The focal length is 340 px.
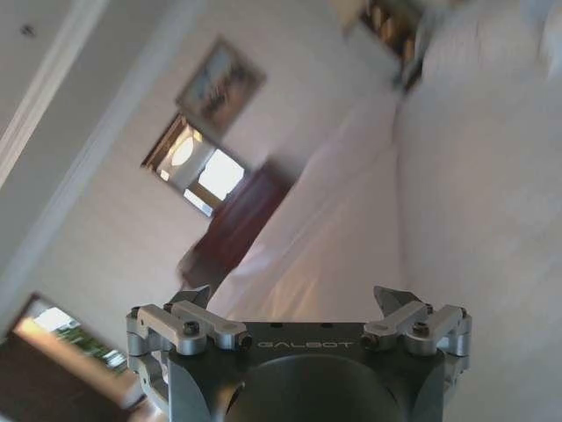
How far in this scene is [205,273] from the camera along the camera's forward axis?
11.432 ft

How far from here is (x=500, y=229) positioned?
528mm

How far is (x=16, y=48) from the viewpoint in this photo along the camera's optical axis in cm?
219.9

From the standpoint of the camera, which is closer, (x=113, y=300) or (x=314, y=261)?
(x=314, y=261)

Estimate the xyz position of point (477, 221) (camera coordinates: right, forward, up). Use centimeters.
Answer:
(34.3, 58.6, -1.5)

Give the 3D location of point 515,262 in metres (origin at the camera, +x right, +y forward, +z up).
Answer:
(0.323, 0.463, -0.067)

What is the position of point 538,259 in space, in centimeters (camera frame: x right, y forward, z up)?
(33.5, 43.6, -6.0)

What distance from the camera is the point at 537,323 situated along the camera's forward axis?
0.381 m

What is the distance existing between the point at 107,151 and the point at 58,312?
89.30 inches

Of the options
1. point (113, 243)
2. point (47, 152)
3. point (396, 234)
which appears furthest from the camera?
point (113, 243)

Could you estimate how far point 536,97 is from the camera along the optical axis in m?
0.687

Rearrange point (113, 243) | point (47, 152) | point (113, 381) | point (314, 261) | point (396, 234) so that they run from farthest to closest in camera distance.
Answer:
point (113, 381), point (113, 243), point (47, 152), point (396, 234), point (314, 261)

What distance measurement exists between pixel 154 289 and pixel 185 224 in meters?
0.953

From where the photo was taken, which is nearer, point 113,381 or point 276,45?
point 276,45

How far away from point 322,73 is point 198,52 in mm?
1223

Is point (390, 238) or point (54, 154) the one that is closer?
point (390, 238)

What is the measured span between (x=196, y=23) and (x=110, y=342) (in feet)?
12.838

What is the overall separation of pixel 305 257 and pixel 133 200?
357.4cm

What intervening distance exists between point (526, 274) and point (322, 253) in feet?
1.023

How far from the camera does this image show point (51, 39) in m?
2.382

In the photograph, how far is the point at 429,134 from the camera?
1.040 m

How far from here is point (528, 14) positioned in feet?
2.746

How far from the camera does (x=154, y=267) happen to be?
4049 mm
